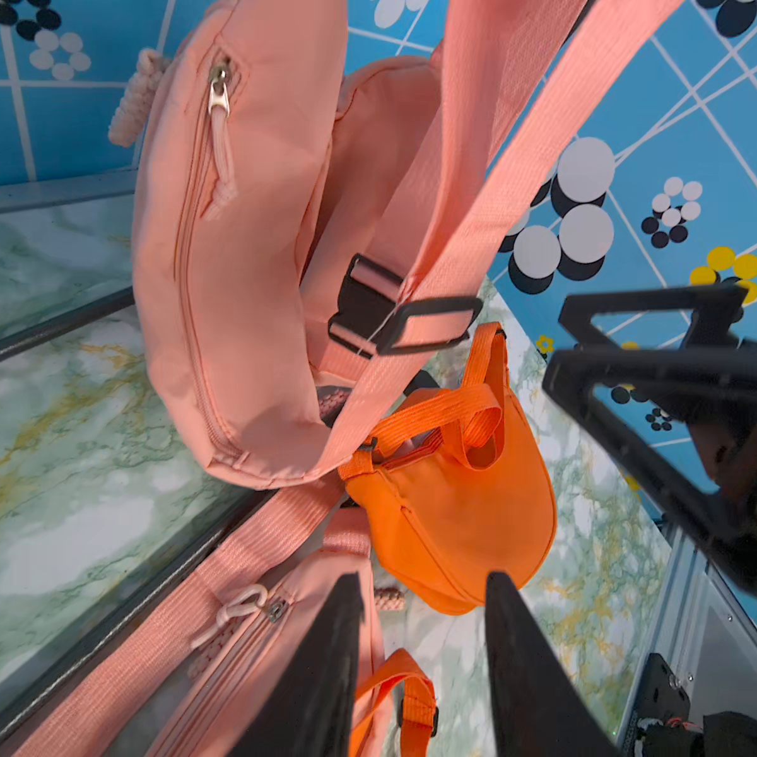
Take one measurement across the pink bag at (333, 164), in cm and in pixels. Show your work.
True size ≈ 16.6 cm
Opposite edges: (173, 61), (490, 265)
Apparent size = √((490 − 173)² + (265 − 61)²) = 377 px
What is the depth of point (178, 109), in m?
0.19
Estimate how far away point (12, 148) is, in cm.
34.8
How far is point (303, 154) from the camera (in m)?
0.26
